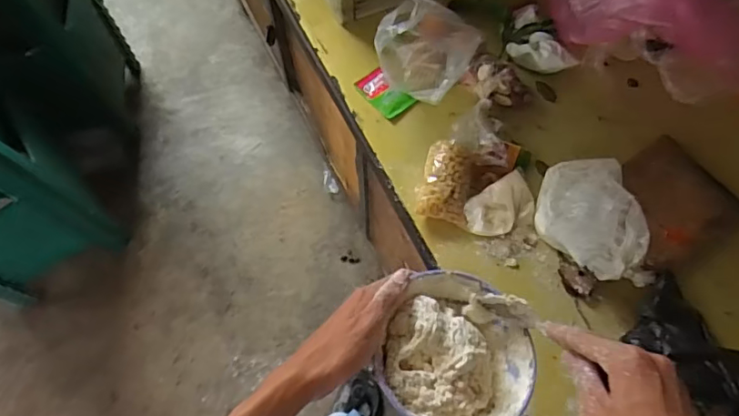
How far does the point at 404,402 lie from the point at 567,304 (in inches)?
15.88

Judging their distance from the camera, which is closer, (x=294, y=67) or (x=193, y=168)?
(x=294, y=67)

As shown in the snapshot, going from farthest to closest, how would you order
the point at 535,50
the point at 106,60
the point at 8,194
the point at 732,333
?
1. the point at 106,60
2. the point at 8,194
3. the point at 535,50
4. the point at 732,333

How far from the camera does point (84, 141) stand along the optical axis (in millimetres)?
1514

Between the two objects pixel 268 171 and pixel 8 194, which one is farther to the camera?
pixel 268 171

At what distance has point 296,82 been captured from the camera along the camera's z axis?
1.49 metres

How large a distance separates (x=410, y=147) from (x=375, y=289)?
429 millimetres

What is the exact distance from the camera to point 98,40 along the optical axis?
1.45 meters

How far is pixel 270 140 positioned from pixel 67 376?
0.88 meters

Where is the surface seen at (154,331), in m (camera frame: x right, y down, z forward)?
(-0.599, 0.345, 1.479)

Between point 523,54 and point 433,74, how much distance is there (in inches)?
6.68

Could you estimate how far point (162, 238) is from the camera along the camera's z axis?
5.129 feet

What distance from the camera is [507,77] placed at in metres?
0.86

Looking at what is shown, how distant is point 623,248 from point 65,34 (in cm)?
135.0

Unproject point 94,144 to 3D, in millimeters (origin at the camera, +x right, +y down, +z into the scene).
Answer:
(-795, -184, 1540)

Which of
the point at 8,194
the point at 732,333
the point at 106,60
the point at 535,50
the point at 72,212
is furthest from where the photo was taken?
the point at 106,60

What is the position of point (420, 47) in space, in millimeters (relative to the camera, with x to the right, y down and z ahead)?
(83, -259, 860)

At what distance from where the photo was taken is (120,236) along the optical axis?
1549mm

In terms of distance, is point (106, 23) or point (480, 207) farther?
point (106, 23)

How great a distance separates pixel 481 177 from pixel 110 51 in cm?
120.5

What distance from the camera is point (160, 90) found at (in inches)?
69.62

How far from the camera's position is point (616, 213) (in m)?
0.73

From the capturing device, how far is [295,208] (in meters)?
1.62
